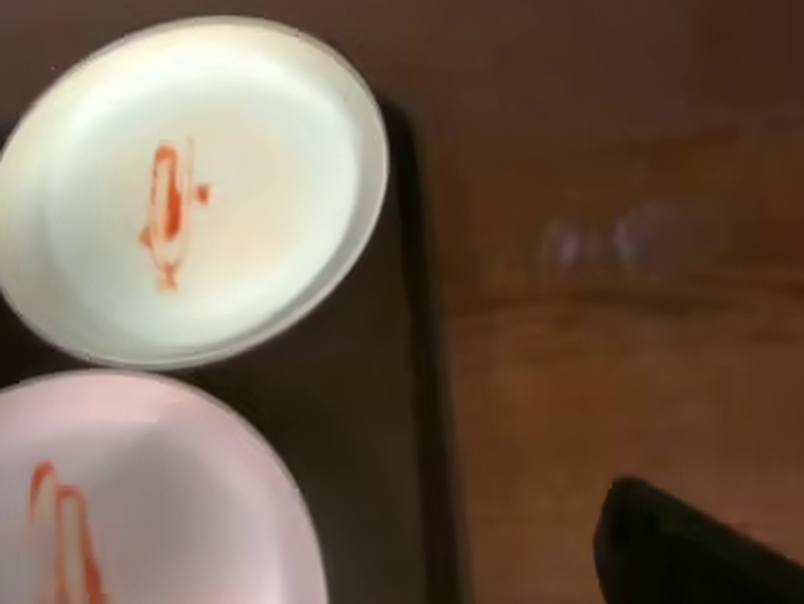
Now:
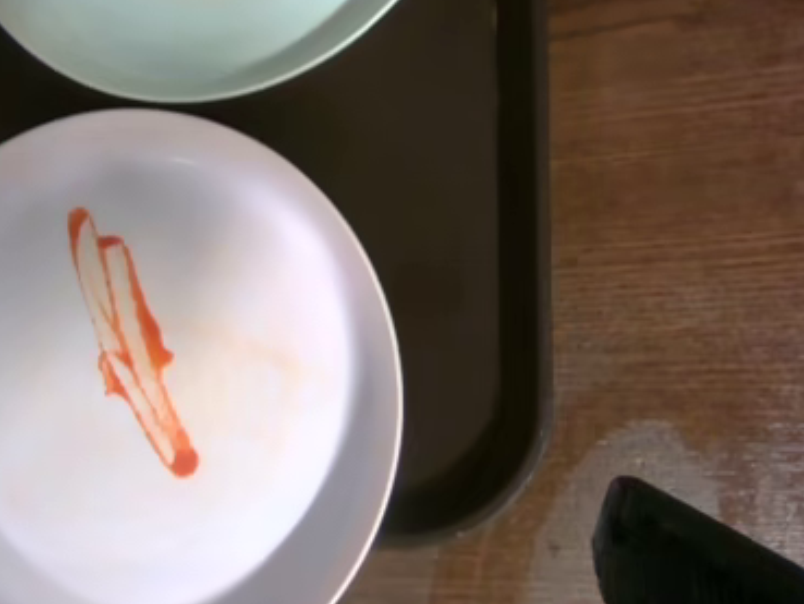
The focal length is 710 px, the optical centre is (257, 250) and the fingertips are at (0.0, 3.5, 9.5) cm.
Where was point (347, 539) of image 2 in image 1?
out of view
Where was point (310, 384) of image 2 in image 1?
out of view
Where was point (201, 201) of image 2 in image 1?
[159, 453]
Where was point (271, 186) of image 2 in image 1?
[220, 435]
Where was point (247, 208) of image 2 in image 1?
[199, 458]
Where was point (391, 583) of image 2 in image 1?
out of view
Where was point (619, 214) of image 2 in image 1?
[524, 475]
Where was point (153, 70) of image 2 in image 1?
[130, 344]
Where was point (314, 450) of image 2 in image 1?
out of view
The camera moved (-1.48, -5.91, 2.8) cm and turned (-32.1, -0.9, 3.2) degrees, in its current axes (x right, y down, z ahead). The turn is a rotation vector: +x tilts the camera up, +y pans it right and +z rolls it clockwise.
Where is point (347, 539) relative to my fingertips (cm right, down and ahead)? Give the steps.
Same point in image 1: out of view, so can't triangulate
Depth ≈ 21.5 cm
Right of the camera = (x − centre x) × depth ÷ focal length = (347 − 257) × 21.5 ÷ 710 = 2.7 cm
Down from the camera = (y − centre y) × depth ÷ focal length = (539 − 250) × 21.5 ÷ 710 = 8.8 cm
Offset = (right, down, depth) − fingertips = (2.7, 8.8, 21.5) − (0.0, 3.5, 9.5) = (2.7, 5.3, 12.0) cm
Is that point where the fingertips would close? no
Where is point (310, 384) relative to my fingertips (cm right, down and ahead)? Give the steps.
Same point in image 1: out of view, so can't triangulate
Depth ≈ 23.2 cm
Right of the camera = (x − centre x) × depth ÷ focal length = (310 − 257) × 23.2 ÷ 710 = 1.7 cm
Down from the camera = (y − centre y) × depth ÷ focal length = (384 − 250) × 23.2 ÷ 710 = 4.4 cm
Offset = (right, down, depth) − fingertips = (1.7, 4.4, 23.2) − (0.0, 3.5, 9.5) = (1.7, 0.9, 13.7) cm
Is that point where the fingertips would close? no
